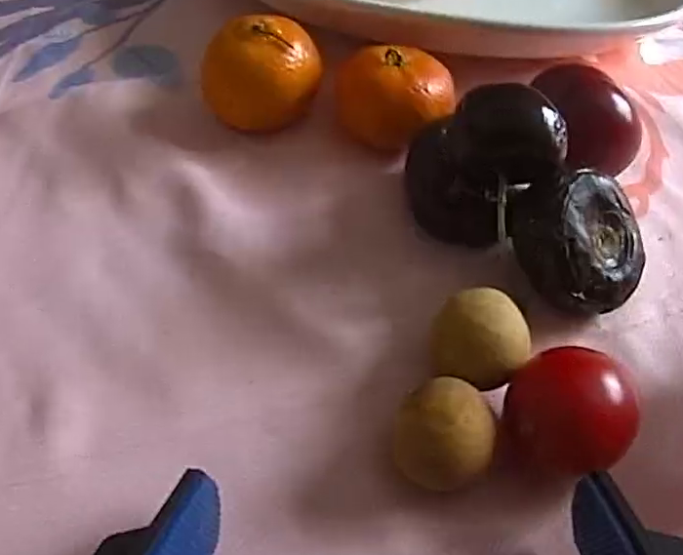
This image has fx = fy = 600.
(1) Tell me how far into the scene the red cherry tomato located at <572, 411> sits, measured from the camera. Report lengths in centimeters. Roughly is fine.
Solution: Roughly 11 centimeters.
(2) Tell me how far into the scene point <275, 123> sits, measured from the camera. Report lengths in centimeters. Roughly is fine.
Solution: Roughly 19 centimeters.
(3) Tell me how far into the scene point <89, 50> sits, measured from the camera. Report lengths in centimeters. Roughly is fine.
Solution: Roughly 23 centimeters.
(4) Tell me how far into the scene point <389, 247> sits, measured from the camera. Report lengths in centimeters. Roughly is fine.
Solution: Roughly 17 centimeters.
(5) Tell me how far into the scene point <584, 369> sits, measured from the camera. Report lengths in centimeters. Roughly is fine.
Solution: Roughly 12 centimeters.
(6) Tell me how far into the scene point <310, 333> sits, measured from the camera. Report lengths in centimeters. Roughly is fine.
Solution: Roughly 15 centimeters.
